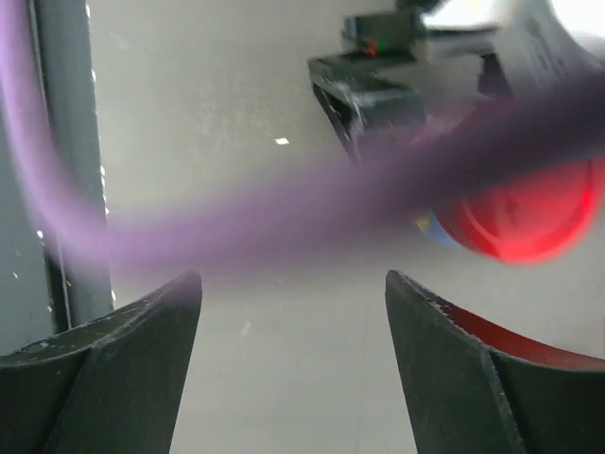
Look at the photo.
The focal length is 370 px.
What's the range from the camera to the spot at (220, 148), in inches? 9.6 inches
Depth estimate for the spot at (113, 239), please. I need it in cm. 24.9 centimeters
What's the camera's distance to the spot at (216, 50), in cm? 23.3 centimeters
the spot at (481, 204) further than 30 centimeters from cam no
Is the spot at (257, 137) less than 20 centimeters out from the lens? no
